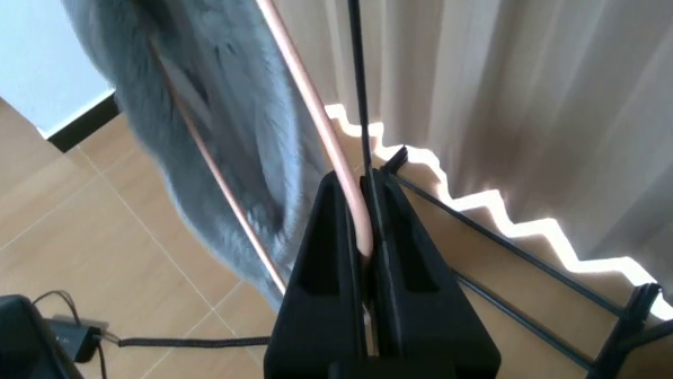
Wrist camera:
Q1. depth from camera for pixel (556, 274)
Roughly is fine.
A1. 36 inches

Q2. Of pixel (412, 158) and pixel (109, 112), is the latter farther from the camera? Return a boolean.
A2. True

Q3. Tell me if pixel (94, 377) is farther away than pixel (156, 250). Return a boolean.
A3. False

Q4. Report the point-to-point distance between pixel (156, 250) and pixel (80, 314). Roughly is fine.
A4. 11 inches

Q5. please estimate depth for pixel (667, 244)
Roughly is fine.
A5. 31 inches

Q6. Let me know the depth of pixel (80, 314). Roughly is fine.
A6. 43 inches

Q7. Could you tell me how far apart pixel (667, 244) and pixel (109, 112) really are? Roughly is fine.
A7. 75 inches

